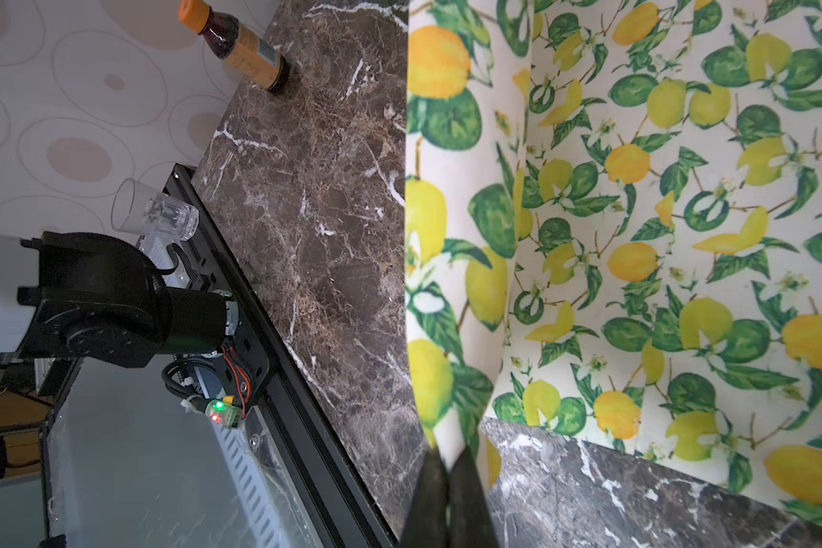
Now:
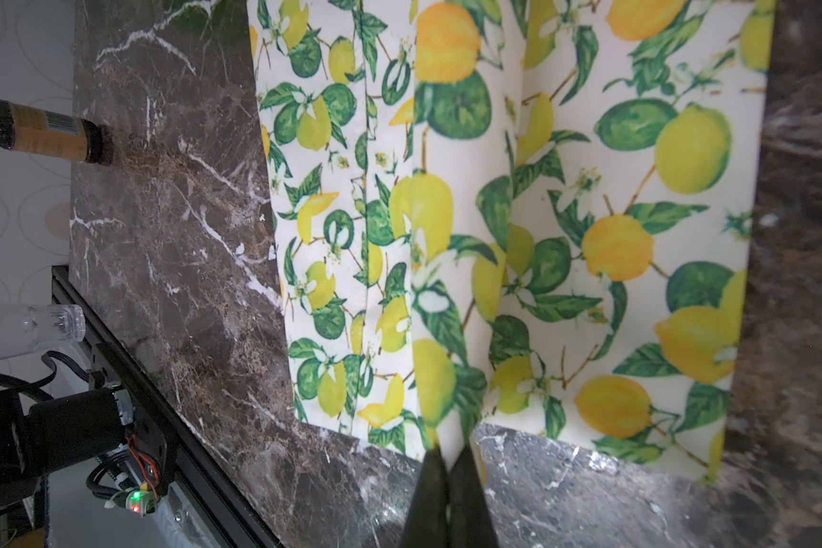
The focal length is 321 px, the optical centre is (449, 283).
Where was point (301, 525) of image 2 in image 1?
[409, 495]
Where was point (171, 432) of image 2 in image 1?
[273, 358]
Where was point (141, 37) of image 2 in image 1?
[373, 9]
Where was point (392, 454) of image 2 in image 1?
[555, 461]
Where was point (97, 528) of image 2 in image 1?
[131, 419]
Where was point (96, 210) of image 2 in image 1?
[254, 132]
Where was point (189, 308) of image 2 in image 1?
[340, 254]
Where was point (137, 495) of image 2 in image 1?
[220, 406]
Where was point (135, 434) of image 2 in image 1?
[233, 347]
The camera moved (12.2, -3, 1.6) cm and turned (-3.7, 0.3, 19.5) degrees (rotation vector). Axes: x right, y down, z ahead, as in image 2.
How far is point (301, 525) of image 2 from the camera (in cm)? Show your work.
Same point in image 1: (409, 495)
Lens distortion: small, but non-square pixels can throw off triangulation
Estimated depth ≈ 22.6 cm
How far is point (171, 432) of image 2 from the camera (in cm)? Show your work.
Same point in image 1: (273, 358)
Lens distortion: small, but non-square pixels can throw off triangulation
Estimated depth ≈ 30.7 cm
